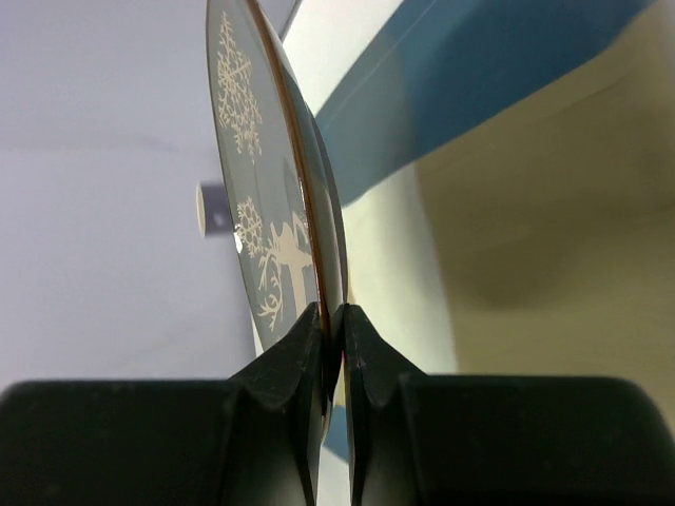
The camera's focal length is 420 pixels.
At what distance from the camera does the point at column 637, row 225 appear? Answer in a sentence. The camera sees the point at column 637, row 225 at a depth of 0.160 m.
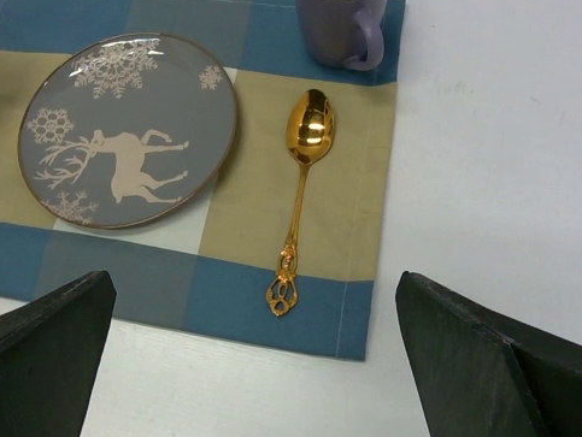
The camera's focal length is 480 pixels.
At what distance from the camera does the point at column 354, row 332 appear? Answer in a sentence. The camera sees the point at column 354, row 332 at a depth of 0.373 m.
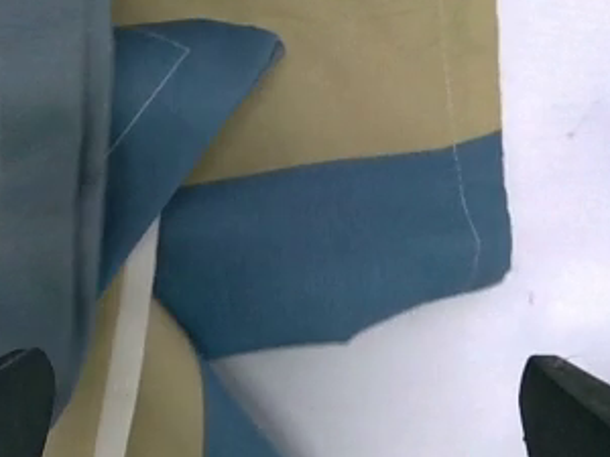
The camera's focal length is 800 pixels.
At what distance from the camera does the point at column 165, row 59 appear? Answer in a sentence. The camera sees the point at column 165, row 59 at a depth of 0.221 m.
